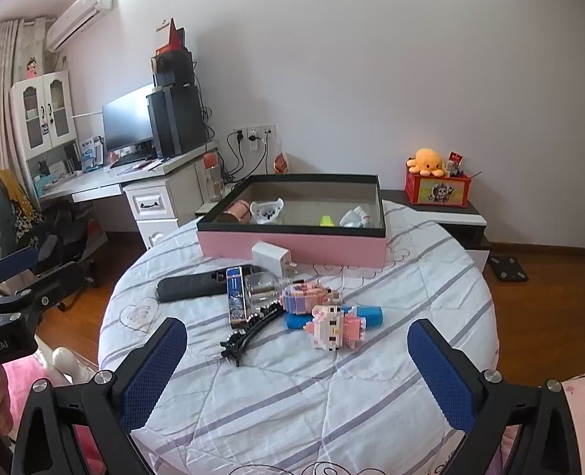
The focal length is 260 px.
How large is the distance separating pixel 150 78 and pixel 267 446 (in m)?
1.913

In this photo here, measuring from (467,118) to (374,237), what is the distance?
4.354 ft

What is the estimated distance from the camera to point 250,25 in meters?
1.094

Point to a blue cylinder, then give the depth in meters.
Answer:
(369, 317), 0.255 meters

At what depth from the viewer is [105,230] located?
2.102 m

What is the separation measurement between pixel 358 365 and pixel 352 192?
1.261 ft

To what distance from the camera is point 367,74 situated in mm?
1137

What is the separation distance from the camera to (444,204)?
118.8 centimetres

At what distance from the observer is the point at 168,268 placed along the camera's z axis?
0.381 metres

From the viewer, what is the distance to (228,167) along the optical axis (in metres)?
1.539

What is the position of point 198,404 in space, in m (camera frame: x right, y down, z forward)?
(-0.085, 0.148, 0.191)

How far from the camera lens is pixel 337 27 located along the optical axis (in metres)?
1.031

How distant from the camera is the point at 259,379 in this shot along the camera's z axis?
217 millimetres

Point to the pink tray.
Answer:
(292, 248)

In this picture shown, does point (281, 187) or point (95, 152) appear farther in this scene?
point (95, 152)

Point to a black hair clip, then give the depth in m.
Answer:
(249, 336), 0.255 m

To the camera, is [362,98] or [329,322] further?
[362,98]

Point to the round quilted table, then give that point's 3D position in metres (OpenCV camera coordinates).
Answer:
(301, 403), at (0.007, 0.138, 0.191)

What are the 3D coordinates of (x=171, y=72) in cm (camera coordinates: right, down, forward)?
(-61.1, -84.1, 105.3)

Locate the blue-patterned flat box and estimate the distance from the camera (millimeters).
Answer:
(235, 298), 294 millimeters

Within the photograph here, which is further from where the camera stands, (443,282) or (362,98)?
(362,98)

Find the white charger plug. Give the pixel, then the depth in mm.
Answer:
(271, 255), 339 mm

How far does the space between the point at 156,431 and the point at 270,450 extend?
0.106 meters
